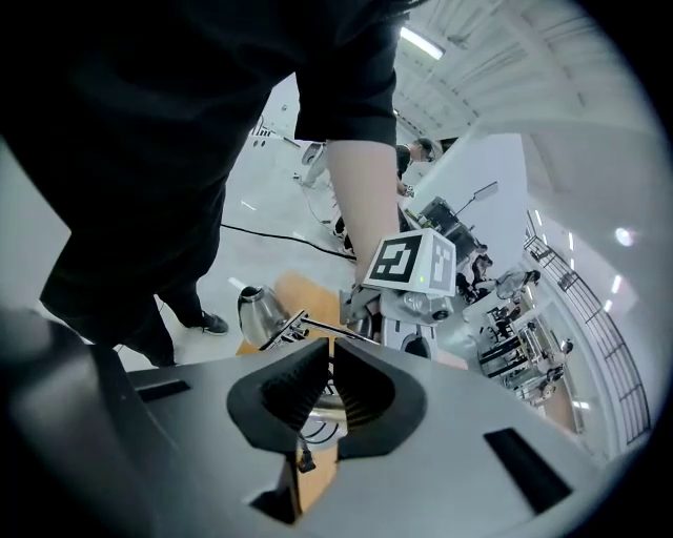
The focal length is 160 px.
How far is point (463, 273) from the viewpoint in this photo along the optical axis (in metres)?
2.934

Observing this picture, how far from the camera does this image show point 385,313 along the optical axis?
0.143 m

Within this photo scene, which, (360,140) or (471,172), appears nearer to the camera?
(360,140)

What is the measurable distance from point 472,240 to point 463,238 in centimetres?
22.6

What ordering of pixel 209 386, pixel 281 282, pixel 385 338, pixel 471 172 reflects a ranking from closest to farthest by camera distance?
pixel 209 386 → pixel 385 338 → pixel 281 282 → pixel 471 172

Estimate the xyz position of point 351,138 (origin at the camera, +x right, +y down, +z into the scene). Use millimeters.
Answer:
(24, -180, 193)

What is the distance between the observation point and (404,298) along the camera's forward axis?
13.8 centimetres

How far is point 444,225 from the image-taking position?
2456 mm

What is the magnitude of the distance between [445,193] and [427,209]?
0.409 metres

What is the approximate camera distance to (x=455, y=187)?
82.47 inches

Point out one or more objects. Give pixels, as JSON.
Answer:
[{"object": "thin arm rods", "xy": [333, 330]}]

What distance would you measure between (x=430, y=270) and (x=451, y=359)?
723 mm

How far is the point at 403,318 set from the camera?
0.144 metres

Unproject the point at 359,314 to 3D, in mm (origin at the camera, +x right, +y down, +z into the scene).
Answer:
(27, 57, 171)

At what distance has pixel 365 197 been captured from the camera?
0.210 metres

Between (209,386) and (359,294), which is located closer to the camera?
(209,386)

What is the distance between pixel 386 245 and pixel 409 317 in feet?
0.268

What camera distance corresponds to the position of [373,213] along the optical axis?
8.38 inches
